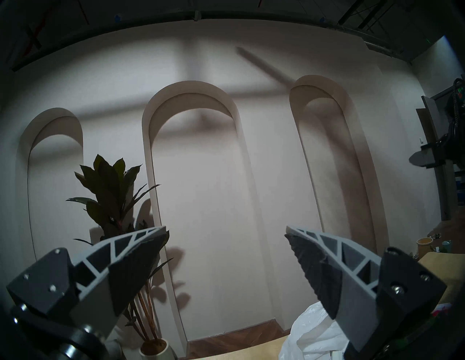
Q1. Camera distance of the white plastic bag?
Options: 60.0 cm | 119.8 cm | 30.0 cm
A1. 30.0 cm

